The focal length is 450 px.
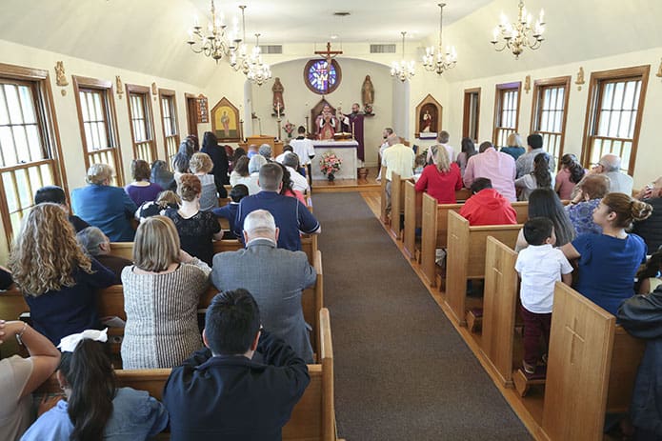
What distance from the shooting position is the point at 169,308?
6.20 feet

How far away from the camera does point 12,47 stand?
3.78m

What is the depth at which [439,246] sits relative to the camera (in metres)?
4.56

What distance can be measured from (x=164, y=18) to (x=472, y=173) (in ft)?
15.2

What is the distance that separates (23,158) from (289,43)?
26.6ft

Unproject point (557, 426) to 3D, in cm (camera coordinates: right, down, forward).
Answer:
(117, 106, 233)

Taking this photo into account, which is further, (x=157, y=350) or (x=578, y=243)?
(x=578, y=243)

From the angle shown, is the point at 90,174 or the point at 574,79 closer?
the point at 90,174

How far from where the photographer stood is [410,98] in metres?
11.3

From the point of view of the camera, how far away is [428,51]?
317 inches

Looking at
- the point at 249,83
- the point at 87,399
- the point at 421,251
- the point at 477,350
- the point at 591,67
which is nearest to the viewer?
the point at 87,399

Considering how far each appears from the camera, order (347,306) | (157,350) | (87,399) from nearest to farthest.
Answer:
(87,399)
(157,350)
(347,306)

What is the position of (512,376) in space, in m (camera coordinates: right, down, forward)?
(1.18, 1.01, 2.92)

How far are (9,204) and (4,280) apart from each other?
1.81m

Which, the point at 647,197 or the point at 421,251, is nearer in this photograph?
the point at 647,197

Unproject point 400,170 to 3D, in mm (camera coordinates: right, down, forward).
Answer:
(990, -719, 6414)

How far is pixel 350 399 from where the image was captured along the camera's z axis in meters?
2.84

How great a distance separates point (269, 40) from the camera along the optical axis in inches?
417

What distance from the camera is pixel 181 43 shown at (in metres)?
7.39

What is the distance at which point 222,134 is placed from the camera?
34.9ft

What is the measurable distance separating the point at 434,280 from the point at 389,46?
27.6ft

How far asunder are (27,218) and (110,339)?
2.73 ft

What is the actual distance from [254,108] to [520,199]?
9.36 metres
